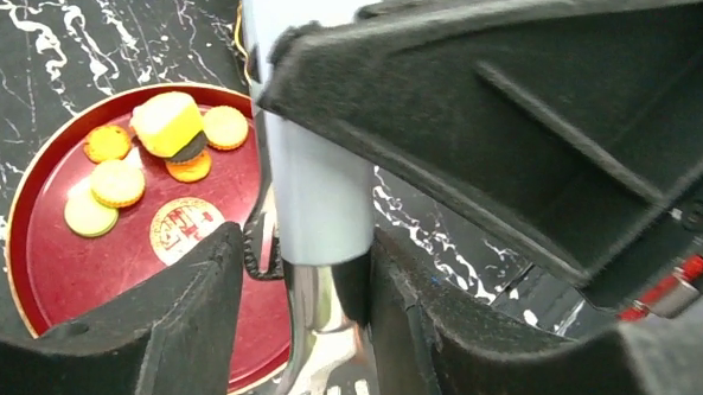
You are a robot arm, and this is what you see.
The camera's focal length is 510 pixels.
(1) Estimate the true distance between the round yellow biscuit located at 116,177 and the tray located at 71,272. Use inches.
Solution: 3.6 in or so.
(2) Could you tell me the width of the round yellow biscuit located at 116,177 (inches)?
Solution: I'd say 1.9 in.
